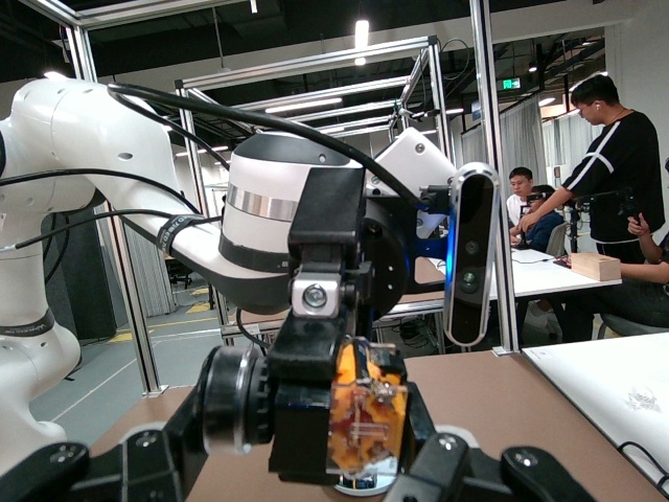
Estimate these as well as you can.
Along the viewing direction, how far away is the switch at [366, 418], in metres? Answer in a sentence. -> The z-distance from the camera to the switch at [366, 418] is 0.125 m.
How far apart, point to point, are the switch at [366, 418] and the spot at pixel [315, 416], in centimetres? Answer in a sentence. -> The segment joining the switch at [366, 418] and the spot at pixel [315, 416] has a length of 1.6 cm.
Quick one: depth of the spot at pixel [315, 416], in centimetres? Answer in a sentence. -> Seen from the camera, the spot at pixel [315, 416] lies at a depth of 12.3 cm.
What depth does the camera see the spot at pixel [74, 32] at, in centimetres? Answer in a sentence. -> The z-distance from the camera to the spot at pixel [74, 32] is 117.3 cm.
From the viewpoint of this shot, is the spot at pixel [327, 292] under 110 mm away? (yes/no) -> no
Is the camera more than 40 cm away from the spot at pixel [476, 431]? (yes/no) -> yes
